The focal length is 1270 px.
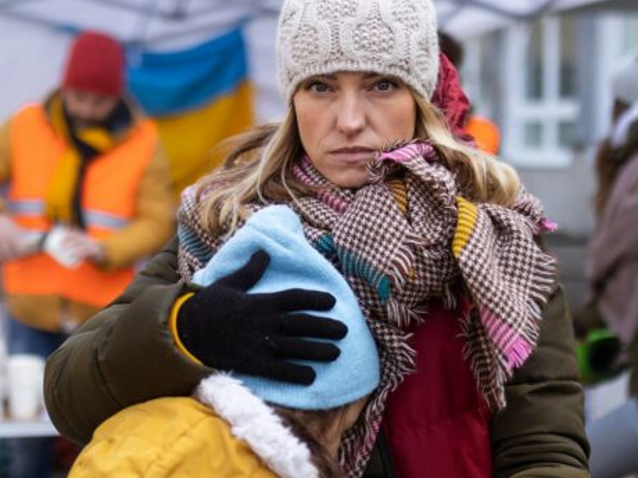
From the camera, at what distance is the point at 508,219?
1.62 metres

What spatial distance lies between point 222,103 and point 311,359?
4.74 m

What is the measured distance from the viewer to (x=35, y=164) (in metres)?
4.89

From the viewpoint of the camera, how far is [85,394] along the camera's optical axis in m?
1.53

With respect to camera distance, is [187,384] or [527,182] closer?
[187,384]

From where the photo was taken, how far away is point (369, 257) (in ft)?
4.96

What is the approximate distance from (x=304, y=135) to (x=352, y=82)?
10cm

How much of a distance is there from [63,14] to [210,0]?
2.38 feet

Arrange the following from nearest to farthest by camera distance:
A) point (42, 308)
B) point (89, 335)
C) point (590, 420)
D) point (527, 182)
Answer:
point (89, 335)
point (590, 420)
point (42, 308)
point (527, 182)

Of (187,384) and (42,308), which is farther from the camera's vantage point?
(42,308)

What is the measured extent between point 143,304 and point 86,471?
0.21 metres

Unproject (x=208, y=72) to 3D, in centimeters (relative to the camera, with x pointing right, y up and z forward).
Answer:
(-53, 80, 608)

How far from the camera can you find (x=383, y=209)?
5.12 feet

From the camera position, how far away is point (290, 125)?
1733mm

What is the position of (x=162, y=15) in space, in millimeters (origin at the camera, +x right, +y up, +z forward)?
(-781, 1118, 6341)

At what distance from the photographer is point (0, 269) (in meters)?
5.42

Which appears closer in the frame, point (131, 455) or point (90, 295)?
point (131, 455)

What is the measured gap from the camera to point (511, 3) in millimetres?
6503

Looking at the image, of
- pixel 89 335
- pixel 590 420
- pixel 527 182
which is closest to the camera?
pixel 89 335

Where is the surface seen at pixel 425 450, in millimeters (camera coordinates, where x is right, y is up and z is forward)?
(129, -259, 1563)

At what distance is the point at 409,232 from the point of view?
1.53 meters

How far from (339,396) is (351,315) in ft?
0.31

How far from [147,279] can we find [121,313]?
0.21 metres
